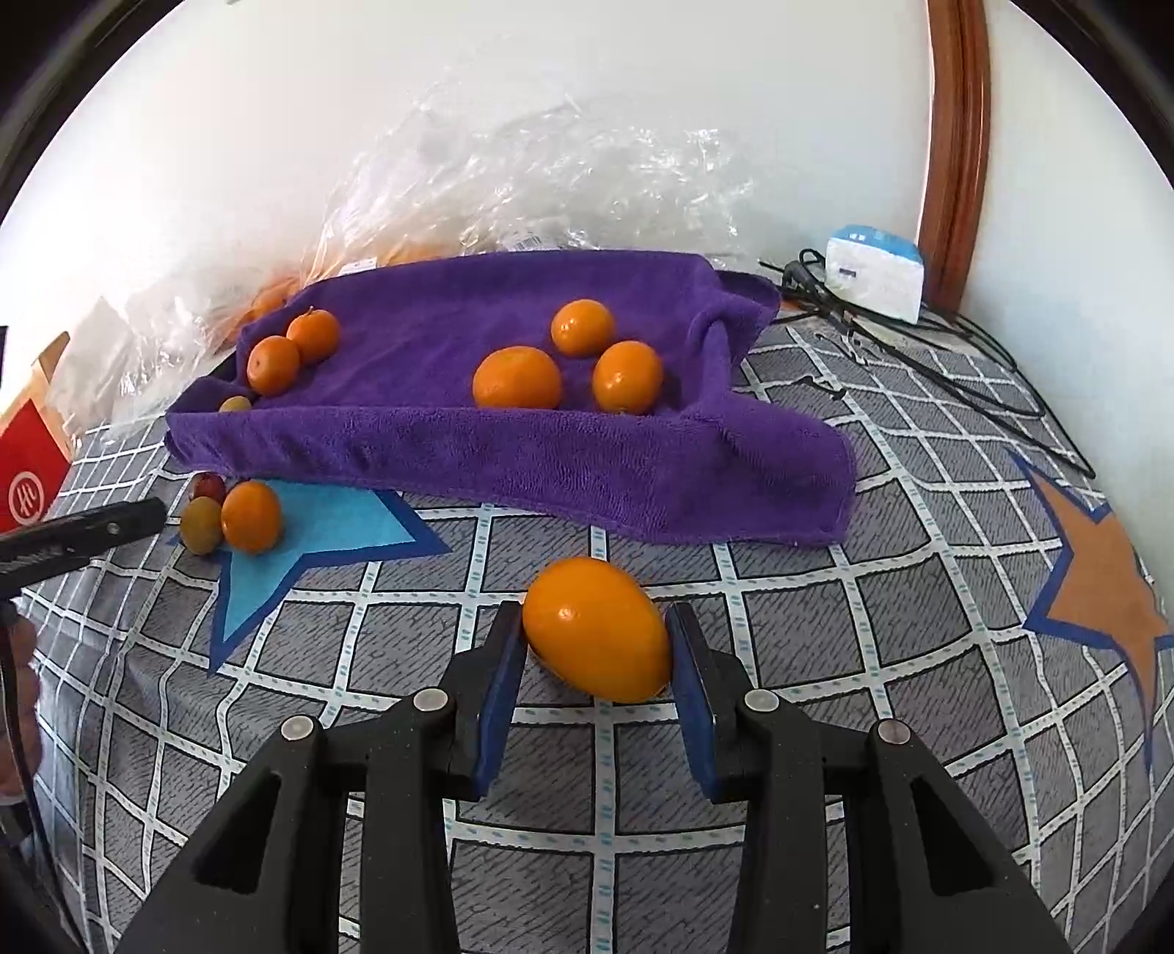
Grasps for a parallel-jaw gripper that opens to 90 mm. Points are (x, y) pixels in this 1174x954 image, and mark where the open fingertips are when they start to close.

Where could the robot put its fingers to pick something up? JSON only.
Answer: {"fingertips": [[222, 571], [302, 492]]}

